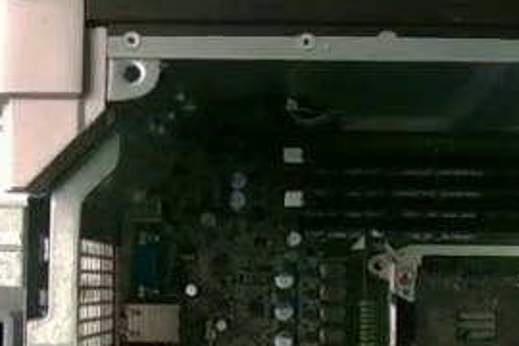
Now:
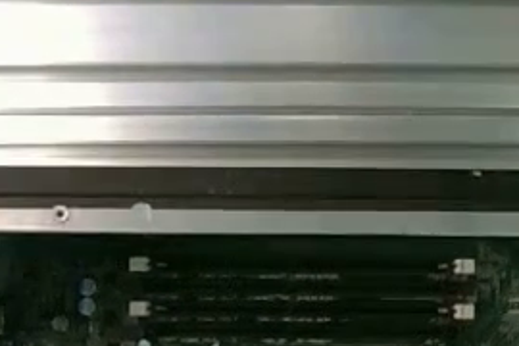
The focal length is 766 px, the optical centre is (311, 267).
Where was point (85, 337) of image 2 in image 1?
[232, 232]
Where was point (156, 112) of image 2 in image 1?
hidden
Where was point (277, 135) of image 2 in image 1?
hidden
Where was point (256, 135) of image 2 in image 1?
hidden
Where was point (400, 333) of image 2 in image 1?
out of view
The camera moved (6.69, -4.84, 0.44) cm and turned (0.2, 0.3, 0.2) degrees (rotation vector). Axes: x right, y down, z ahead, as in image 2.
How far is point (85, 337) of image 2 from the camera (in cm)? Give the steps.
Same point in image 1: (232, 232)
Lens distortion: small
Without the rotation = (232, 232) rotated by (-0.2, -0.3, -0.2) degrees = (228, 235)
Disparity in x = 228 - 85 = 143 px
Pixels from centre = 228 - 311 = -83 px
Depth = (focal length × move right - pixels from centre × move ahead) / disparity = (766 × 6.69 - (-83) × 0.44) / 143 = (5124.54 - (-36.52)) / 143 = 5161.06 / 143 = 36.1 cm
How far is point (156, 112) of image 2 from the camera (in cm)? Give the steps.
Same point in image 1: hidden, so can't triangulate
Depth ≈ 38.6 cm
